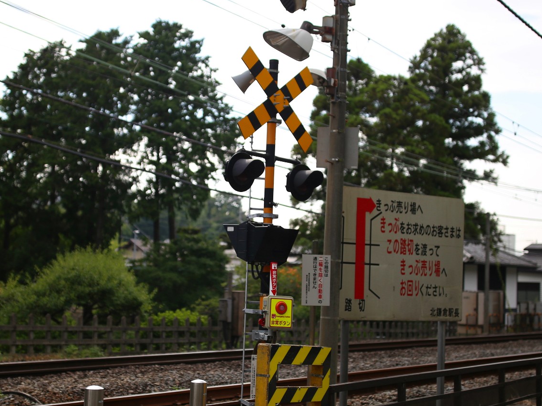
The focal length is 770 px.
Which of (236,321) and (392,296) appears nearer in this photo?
(392,296)

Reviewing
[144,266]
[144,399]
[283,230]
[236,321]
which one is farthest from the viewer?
[144,266]

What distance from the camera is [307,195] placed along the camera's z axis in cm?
938

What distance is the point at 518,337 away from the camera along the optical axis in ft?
109

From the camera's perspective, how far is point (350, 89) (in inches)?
1761

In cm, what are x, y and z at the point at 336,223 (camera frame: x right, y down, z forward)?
(76, 24, 898)

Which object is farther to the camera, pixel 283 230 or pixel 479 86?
pixel 479 86

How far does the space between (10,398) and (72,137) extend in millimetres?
33050

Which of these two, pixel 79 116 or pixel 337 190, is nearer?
pixel 337 190

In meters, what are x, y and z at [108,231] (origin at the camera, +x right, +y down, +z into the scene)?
(-10.20, 1.81, 47.57)

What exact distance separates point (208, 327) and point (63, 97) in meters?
21.9

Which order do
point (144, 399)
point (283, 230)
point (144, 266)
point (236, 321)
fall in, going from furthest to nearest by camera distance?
point (144, 266), point (236, 321), point (144, 399), point (283, 230)

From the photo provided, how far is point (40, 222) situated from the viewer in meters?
47.3

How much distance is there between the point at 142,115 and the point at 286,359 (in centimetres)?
3848

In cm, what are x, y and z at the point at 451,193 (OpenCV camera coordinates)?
(977, -53, 4206)

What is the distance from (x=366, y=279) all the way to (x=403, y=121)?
3061 centimetres

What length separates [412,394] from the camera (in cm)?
1470

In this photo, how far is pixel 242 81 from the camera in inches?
373

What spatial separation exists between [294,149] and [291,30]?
27.4 meters

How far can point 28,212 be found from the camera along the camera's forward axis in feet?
155

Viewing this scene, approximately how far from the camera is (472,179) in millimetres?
43605

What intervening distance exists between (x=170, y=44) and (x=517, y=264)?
26.9 metres

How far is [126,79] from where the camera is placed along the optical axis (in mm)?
44993
